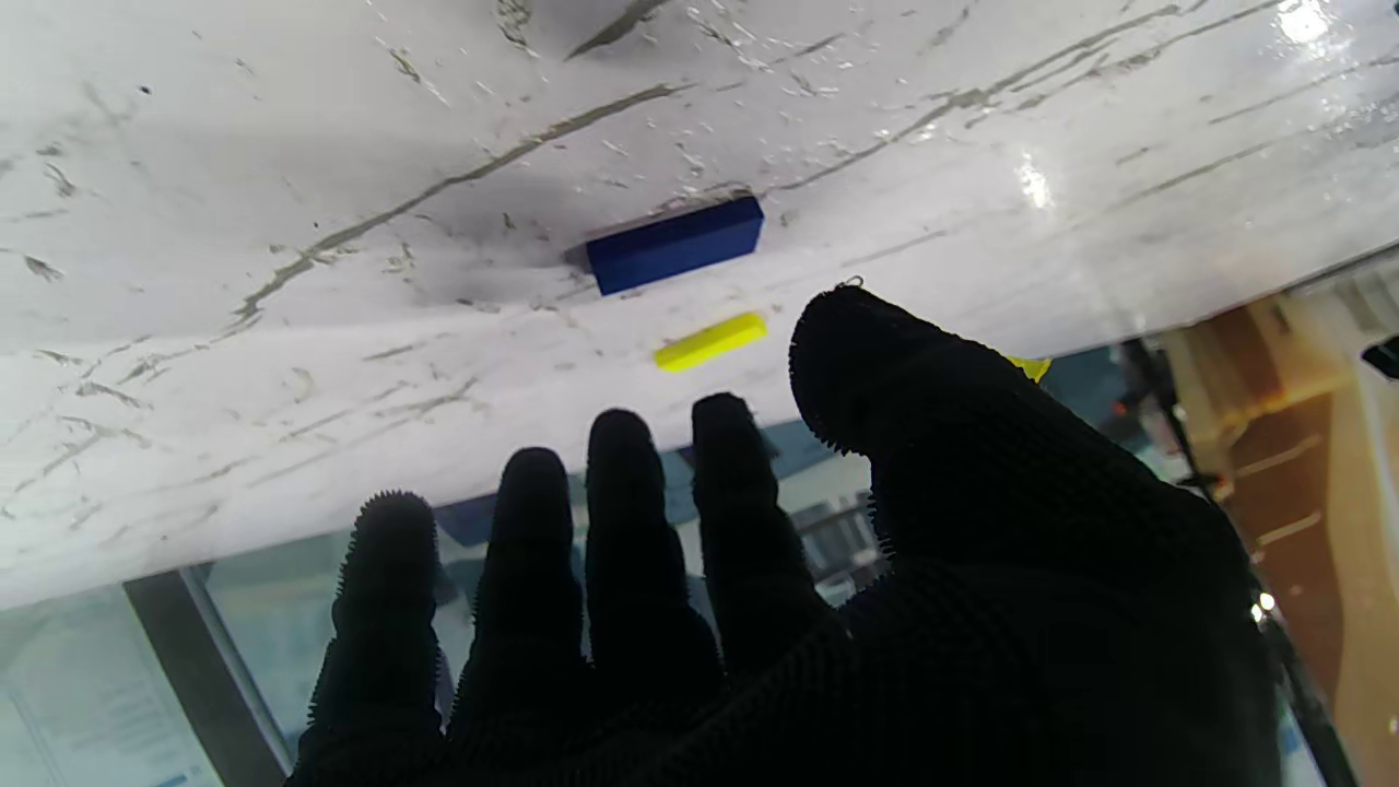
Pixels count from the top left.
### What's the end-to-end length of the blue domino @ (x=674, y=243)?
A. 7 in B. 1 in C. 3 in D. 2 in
D. 2 in

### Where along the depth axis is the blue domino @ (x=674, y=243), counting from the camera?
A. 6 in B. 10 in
A. 6 in

